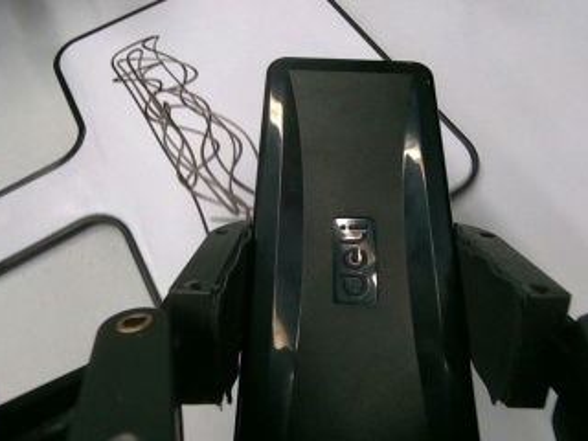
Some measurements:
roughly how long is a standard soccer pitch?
A standard soccer pitch is about 105 meters long.

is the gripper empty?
No, it's holding a black object.

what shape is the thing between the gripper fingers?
Rectangular with rounded corners

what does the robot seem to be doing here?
It seems to be holding a black block, likely an eraser, over a white surface to wipe off a scribble.

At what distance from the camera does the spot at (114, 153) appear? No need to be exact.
Roughly 208 mm from the viewpoint.

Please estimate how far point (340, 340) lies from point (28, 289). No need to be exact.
Best guess: 170 mm.

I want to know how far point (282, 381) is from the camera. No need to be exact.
Point (282, 381) sits about 76 mm away.

